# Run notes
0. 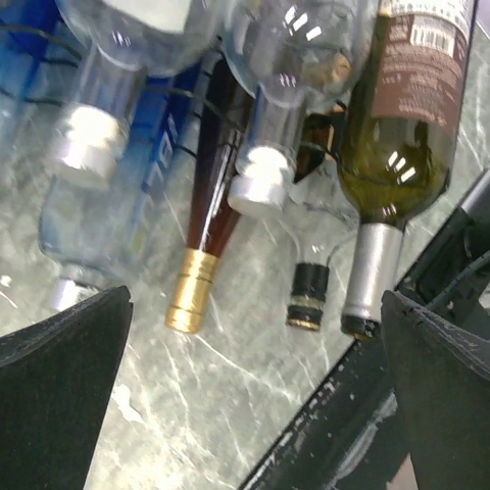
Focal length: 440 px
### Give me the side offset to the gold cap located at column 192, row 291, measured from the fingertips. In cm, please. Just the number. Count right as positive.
-5.6

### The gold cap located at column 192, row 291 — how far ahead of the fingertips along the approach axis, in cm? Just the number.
10.5

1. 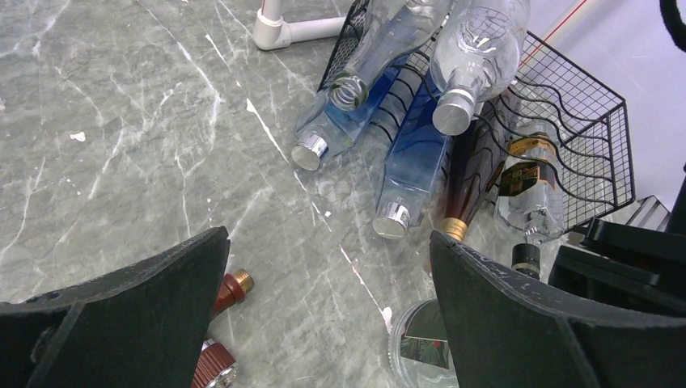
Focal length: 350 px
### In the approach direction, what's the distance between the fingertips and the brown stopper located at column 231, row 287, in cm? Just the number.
4.8

